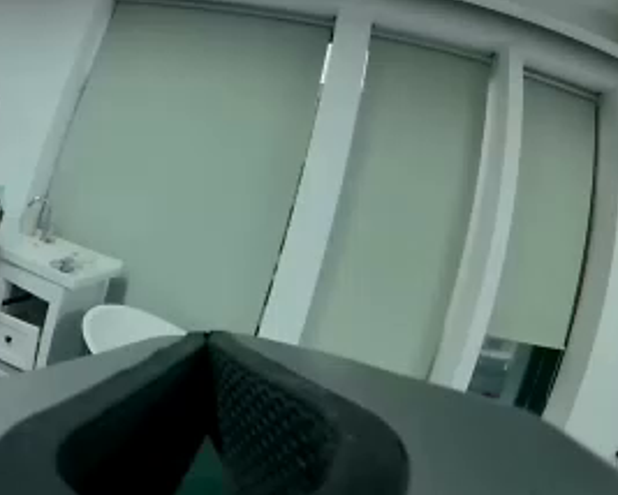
Between the surface at (x=146, y=45) and the surface at (x=255, y=329), how far is it? (Unit: meters) Reply in plain English. The vector from the surface at (x=255, y=329) to the surface at (x=146, y=45) has a length of 1.78 meters.
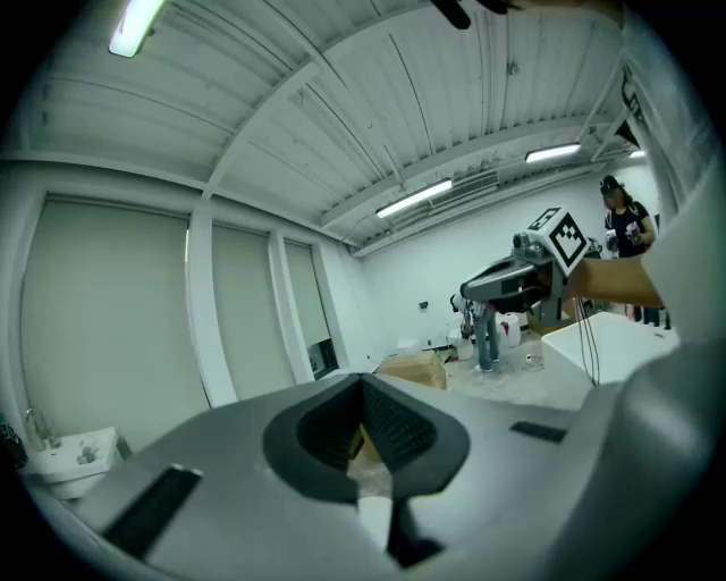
Between the surface at (x=280, y=303) and the surface at (x=328, y=212), how far is it? (Unit: meters) Reply in plain English. The vector from the surface at (x=328, y=212) to the surface at (x=280, y=303) has a length of 1.51 meters.
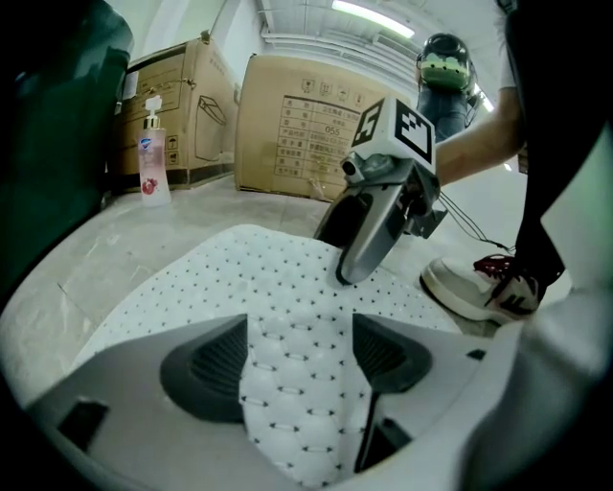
Between the surface at (x=414, y=253) and the surface at (x=284, y=197), how far is it? (Unit: meters) Reply in plain English. The vector from the surface at (x=284, y=197) to the surface at (x=414, y=253) has a length of 0.38 meters.
